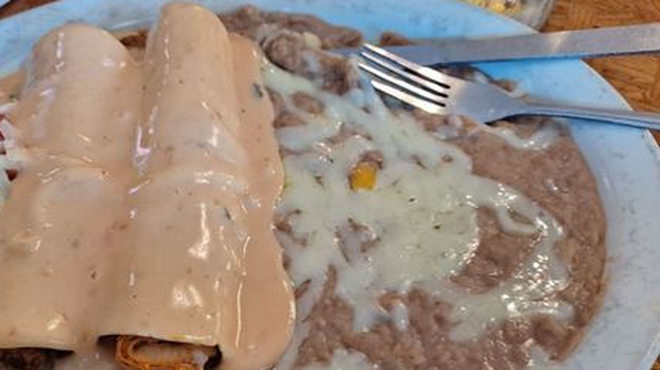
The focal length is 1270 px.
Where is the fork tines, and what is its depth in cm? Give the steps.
Location: (405, 78)
Opposite edges: (360, 55), (444, 101)
Size in pixels = sqrt((444 - 360)^2 + (101 - 55)^2) = 96 px
Real size ≈ 3.7 cm
Distance = focal length * real size / size in pixels = 1270 * 3.7 / 96 = 48.9 cm
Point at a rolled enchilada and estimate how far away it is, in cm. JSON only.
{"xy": [141, 208], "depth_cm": 42.5}
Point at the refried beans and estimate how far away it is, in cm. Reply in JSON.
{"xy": [392, 334], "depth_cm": 41.8}
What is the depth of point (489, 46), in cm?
50.0
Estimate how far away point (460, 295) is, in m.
0.42
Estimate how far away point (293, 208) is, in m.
0.45
